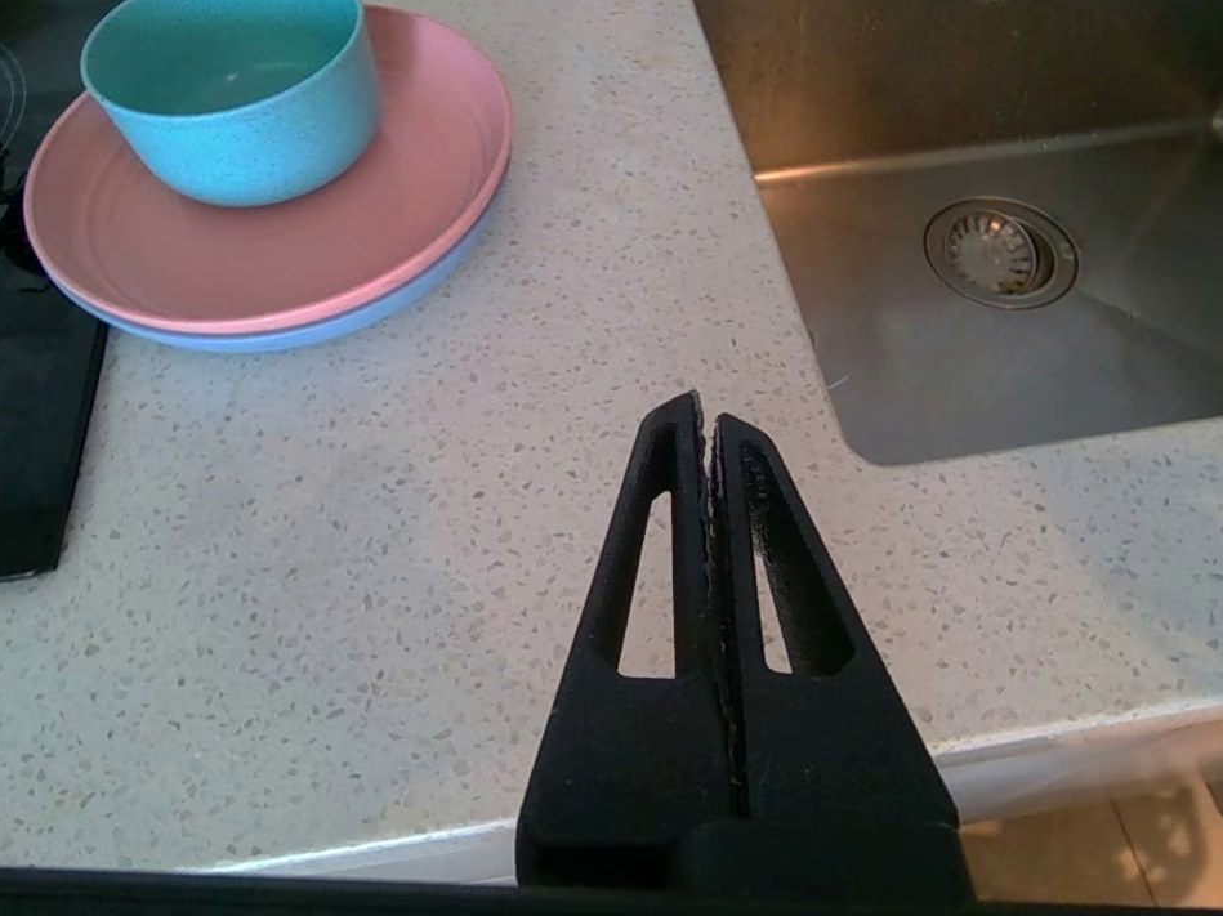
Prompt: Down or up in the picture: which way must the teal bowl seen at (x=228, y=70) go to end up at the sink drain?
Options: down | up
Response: down

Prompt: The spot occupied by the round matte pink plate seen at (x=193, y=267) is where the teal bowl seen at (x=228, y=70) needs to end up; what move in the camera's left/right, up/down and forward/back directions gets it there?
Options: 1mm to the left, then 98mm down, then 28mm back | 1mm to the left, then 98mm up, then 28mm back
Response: 1mm to the left, then 98mm down, then 28mm back

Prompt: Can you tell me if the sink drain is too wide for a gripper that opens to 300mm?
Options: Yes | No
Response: No

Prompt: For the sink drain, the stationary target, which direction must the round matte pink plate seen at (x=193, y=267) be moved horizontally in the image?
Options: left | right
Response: right

